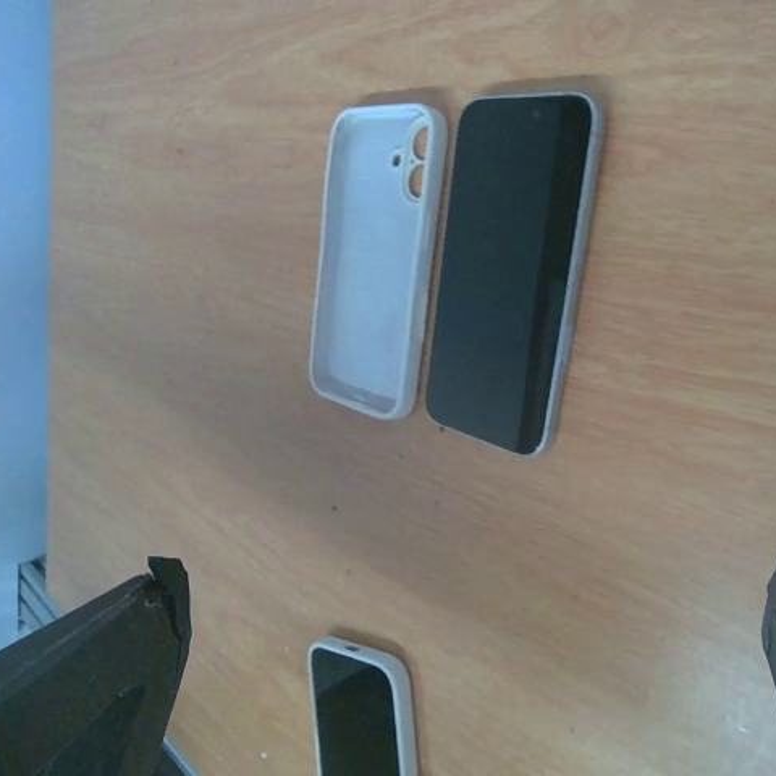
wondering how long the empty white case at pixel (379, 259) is My estimate is 15 cm.
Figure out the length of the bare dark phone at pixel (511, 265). Probably 15 cm.
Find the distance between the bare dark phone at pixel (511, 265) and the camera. About 27 cm from the camera.
